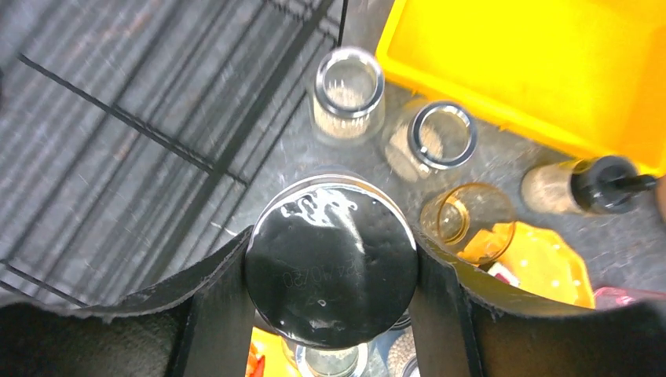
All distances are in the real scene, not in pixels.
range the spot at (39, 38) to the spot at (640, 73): 78 centimeters
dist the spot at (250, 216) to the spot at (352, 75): 21 centimeters
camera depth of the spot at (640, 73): 46 centimeters
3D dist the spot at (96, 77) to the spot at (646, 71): 72 centimeters
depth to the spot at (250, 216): 42 centimeters
